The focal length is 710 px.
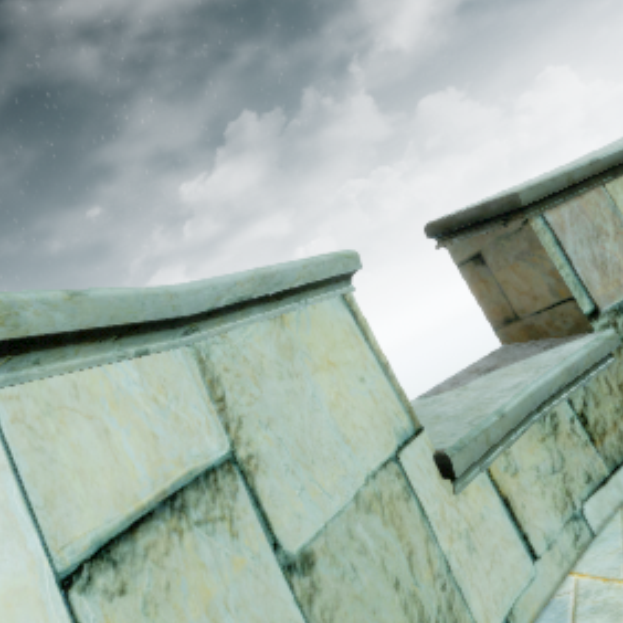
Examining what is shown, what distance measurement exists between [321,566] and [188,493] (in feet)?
1.72

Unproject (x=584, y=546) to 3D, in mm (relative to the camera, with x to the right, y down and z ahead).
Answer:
(1047, 907, 3073)

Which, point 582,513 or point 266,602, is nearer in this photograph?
point 266,602

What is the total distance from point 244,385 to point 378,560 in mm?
626

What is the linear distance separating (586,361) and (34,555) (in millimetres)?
2942

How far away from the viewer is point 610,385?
11.9ft

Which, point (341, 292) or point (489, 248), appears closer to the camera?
point (341, 292)

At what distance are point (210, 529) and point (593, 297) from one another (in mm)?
2829

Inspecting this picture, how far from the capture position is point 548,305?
152 inches

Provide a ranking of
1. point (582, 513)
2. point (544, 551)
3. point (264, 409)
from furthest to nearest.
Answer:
1. point (582, 513)
2. point (544, 551)
3. point (264, 409)

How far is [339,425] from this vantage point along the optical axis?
224cm

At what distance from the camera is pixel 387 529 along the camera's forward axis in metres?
2.21

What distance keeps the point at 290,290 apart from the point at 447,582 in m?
1.01

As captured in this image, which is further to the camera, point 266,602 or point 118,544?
point 266,602

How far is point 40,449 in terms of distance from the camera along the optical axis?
3.78ft

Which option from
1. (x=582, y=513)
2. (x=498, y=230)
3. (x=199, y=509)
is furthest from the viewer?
(x=498, y=230)

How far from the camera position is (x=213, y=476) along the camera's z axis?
1645 millimetres

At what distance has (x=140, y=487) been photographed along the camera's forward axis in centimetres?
137

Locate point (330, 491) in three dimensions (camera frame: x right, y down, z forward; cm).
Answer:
(4, 49, 205)

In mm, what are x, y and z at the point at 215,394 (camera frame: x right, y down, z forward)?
(-256, 207, 1831)

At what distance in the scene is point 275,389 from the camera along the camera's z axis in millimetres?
2052

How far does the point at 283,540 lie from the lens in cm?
181

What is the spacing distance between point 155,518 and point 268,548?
0.44 meters
